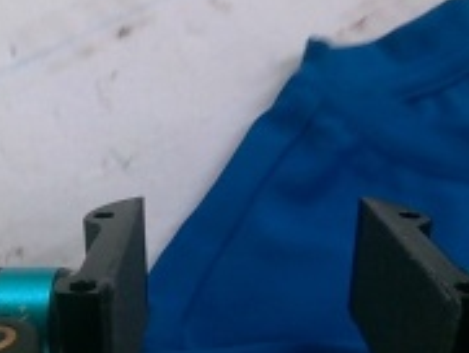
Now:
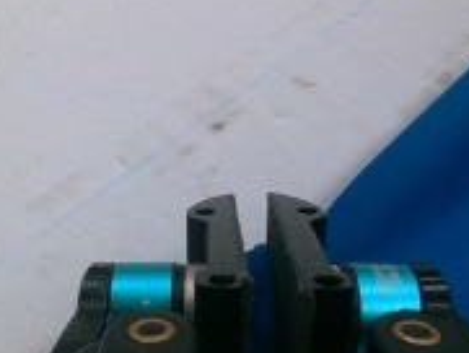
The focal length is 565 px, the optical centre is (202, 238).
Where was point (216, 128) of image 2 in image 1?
[122, 34]
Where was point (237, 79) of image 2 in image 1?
out of view
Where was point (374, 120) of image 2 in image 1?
[286, 53]
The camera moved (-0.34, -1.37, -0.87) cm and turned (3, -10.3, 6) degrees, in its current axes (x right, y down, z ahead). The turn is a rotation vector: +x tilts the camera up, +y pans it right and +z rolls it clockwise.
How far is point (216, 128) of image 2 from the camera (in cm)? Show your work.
In image 1: (122, 34)
Lens distortion: small
Without the rotation = (122, 34) rotated by (-3, 10.3, -6) degrees = (206, 73)
Shift in y = 73 - 128 = -55 px
Pixels from centre = 73 - 238 = -165 px
Depth = (focal length * move down - pixels from centre * move ahead) / shift = (565 * (-1.37) - (-165) * (-0.87)) / (-55) = (-774.05 - 143.55) / (-55) = -917.6 / (-55) = 16.7 cm
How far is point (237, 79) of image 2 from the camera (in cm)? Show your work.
In image 1: out of view, so can't triangulate
Estimated depth ~ 17.4 cm
